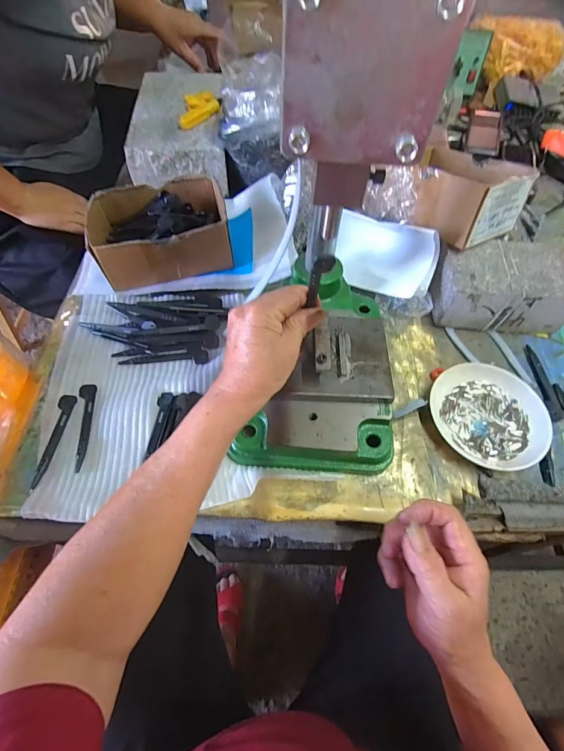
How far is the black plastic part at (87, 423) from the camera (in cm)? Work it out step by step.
Endpoints: (89, 384), (77, 473)
Actual size: about 9.1 cm
Apparent size = sqrt((89 - 77)^2 + (473 - 384)^2) = 90 px
Focal length: about 370 px
Depth = focal length * actual size / apparent size = 370 * 9.1 / 90 = 37.4 cm
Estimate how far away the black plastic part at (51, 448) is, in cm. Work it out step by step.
Endpoints: (70, 395), (30, 489)
Actual size: about 10.0 cm
Apparent size = sqrt((70 - 30)^2 + (489 - 395)^2) = 102 px
Depth = focal length * actual size / apparent size = 370 * 10.0 / 102 = 36.3 cm
